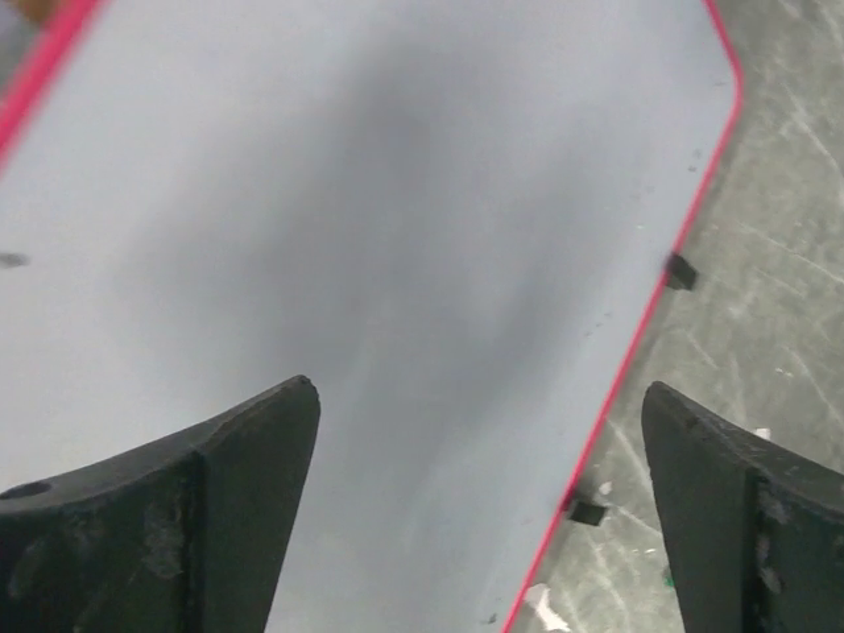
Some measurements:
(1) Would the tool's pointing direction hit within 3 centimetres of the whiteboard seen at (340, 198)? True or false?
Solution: False.
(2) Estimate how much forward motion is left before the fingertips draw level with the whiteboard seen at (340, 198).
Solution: 7.1 centimetres.
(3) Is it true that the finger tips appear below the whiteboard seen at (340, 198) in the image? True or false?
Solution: True.
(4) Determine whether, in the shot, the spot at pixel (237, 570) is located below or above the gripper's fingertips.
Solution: Below.
